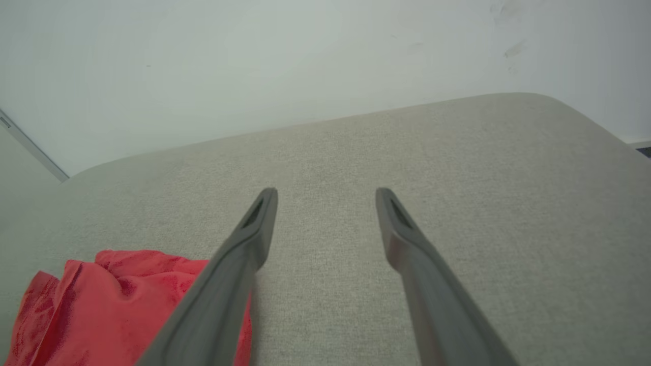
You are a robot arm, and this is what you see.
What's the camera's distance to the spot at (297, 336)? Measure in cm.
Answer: The depth is 20.0 centimeters.
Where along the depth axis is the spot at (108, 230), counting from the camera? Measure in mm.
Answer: Close to 350 millimeters.
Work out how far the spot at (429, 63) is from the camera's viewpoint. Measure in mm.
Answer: It's about 559 millimeters away.
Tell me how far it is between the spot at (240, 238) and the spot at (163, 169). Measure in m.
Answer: They're about 0.479 meters apart.
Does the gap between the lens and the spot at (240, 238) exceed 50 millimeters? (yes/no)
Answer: yes
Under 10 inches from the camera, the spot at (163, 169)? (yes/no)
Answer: no
